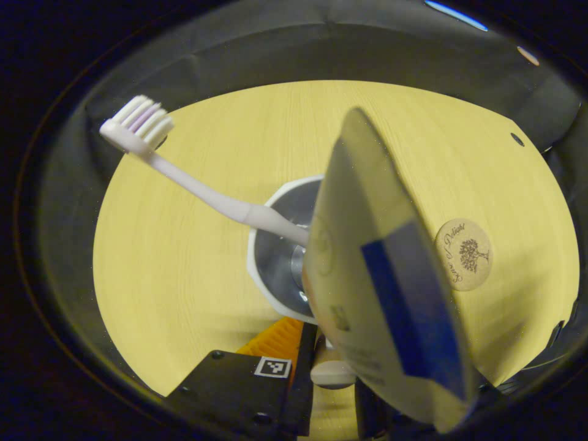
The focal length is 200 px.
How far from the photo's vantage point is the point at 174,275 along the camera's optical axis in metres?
0.21

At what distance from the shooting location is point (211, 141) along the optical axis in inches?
10.82

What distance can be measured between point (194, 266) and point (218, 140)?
0.21 meters

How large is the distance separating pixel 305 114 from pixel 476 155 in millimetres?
326

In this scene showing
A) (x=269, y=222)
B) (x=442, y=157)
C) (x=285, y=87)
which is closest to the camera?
(x=269, y=222)

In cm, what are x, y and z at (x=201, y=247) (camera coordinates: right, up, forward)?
(-11.1, -3.5, 21.4)

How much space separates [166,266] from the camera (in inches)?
8.36

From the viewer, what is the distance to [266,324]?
17.5 cm

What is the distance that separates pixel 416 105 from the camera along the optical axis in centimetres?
27.6

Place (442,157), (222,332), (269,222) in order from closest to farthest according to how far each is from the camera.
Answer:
(269,222) < (222,332) < (442,157)

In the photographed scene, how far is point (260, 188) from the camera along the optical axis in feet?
0.76

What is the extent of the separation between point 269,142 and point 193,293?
0.24 meters

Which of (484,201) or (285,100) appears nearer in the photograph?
(484,201)

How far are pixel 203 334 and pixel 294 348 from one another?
6.20 inches

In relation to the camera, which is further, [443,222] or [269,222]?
[443,222]

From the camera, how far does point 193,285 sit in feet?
0.65

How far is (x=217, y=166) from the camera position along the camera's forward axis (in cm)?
25.2

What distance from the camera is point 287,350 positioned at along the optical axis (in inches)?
3.40

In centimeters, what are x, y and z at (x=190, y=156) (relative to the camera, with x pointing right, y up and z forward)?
(-17.2, 11.5, 27.0)

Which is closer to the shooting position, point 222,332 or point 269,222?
point 269,222

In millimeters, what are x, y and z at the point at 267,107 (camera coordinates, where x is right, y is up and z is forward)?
(-56, 223, 290)

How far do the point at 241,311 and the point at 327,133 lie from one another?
279 millimetres

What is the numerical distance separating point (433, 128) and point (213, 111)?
42.0 centimetres
